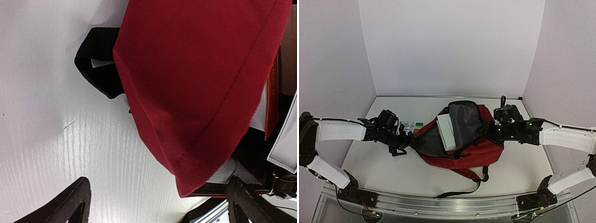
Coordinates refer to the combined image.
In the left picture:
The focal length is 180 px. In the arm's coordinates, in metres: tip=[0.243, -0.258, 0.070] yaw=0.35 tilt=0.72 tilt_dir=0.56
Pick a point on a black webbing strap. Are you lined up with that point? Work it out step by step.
Black webbing strap: at (98, 59)
Going straight down, the gripper lands at: (109, 140)
Offset right in the image ~ -0.004 m
Offset up in the image ~ 0.068 m
Image right, in the arm's axes = (cos(yaw), sin(yaw)) = (cos(0.35), sin(0.35)) = (0.939, 0.343)
Image up, in the arm's axes = (-sin(yaw), cos(yaw)) = (-0.343, 0.939)
Move = offset right * image right + offset up * image up = -0.004 * (0.939, 0.343) + 0.068 * (-0.343, 0.939) = (-0.027, 0.062) m
Target = tip + move = (0.243, -0.258) + (-0.027, 0.062) = (0.216, -0.196) m
Length of the move = sqrt((-0.027)**2 + 0.062**2) = 0.068 m
Lined up (within 0.02 m)? 0.068 >= 0.02, so no
